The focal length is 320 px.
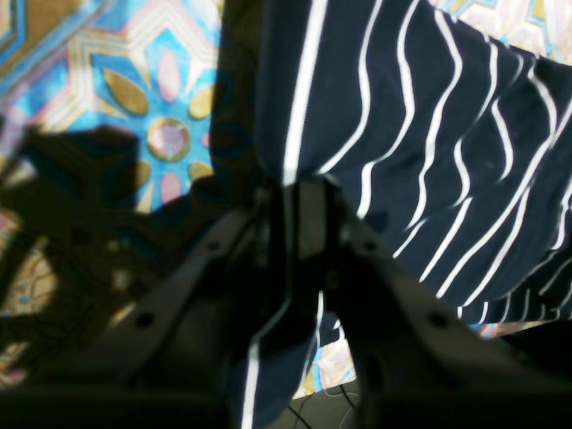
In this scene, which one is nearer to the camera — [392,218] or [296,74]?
[296,74]

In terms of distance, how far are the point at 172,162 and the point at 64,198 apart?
0.041 m

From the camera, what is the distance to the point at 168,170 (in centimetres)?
13.5

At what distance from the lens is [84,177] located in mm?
125

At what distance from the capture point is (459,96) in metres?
0.166

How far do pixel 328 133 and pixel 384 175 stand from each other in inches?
1.79

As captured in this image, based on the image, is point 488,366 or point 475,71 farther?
point 475,71

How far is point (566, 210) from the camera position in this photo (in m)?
0.234

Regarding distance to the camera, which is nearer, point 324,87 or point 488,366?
point 488,366

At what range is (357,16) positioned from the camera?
12.4cm

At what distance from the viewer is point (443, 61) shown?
0.155 metres

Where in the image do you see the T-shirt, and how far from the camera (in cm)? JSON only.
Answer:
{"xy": [448, 149], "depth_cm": 17.5}

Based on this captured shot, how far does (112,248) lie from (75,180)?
0.030 meters

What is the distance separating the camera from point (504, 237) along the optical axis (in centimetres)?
21.1

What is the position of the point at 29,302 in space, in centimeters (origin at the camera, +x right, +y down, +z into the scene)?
(-10.0, 3.5, 13.0)

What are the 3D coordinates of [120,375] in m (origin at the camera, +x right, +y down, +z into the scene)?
(-0.026, 0.025, 0.052)

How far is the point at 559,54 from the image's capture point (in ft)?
0.678

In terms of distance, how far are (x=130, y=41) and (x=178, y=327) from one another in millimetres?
107
